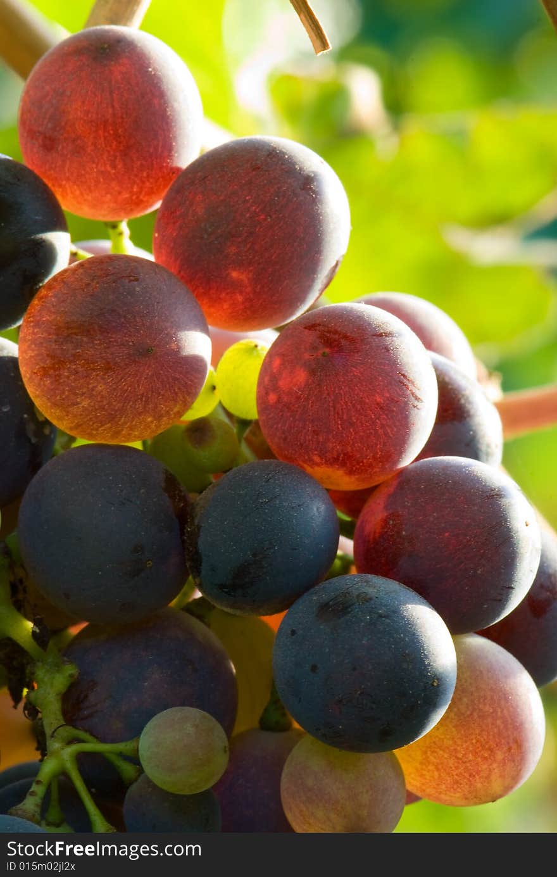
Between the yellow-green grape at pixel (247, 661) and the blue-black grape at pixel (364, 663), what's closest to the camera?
the blue-black grape
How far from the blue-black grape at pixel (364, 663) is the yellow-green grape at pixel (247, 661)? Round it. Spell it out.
three centimetres
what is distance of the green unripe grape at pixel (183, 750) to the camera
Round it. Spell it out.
eleven centimetres
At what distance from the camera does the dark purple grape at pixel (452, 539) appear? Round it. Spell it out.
twelve centimetres
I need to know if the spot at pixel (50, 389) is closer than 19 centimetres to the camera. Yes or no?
yes
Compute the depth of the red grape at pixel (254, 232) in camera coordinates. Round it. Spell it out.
thirteen centimetres
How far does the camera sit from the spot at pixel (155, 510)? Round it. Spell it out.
twelve centimetres
